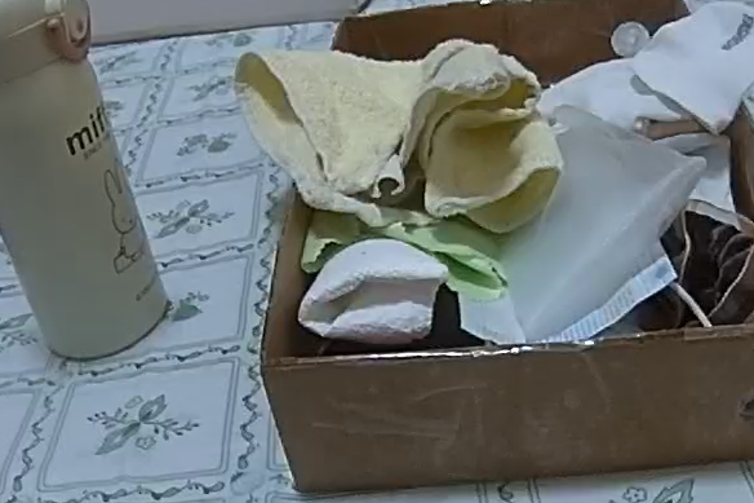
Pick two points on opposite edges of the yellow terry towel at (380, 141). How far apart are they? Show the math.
Actual size ≈ 13.5 cm
Opposite edges: (265, 148), (551, 132)
Size in the image = √((551 − 265)² + (148 − 132)²) = 286 px
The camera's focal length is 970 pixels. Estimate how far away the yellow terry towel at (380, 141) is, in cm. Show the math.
Distance = focal length × actual size / size in the image = 970 × 13.5 / 286 = 45.8 cm
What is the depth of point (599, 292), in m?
0.371
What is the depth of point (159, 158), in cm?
59.0
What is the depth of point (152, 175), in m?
0.576
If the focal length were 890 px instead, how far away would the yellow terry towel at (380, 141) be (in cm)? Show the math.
Distance = focal length × actual size / size in the image = 890 × 13.5 / 286 = 42.0 cm
